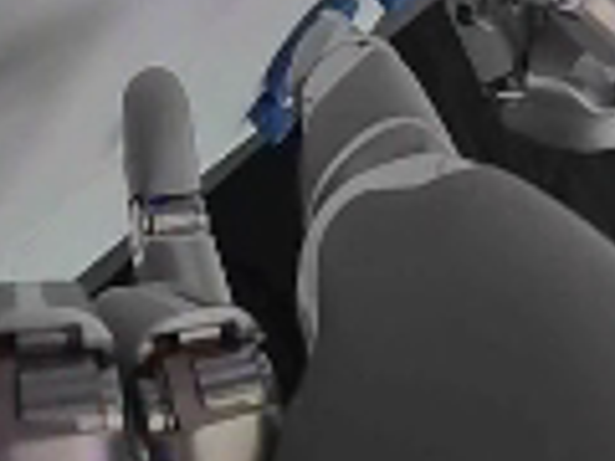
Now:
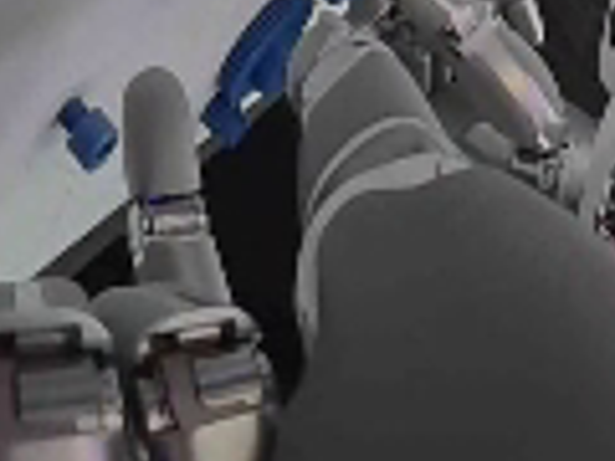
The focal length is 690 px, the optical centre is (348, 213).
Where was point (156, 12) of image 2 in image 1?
[221, 17]
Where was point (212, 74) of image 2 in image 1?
[259, 74]
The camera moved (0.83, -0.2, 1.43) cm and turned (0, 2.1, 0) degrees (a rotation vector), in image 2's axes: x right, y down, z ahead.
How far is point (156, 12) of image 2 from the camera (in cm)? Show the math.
In image 1: (221, 17)
Lens distortion: too large to triangulate
Depth ≈ 19.3 cm
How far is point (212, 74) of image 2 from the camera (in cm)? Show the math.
In image 1: (259, 74)
Lens distortion: too large to triangulate
Depth ≈ 30.9 cm
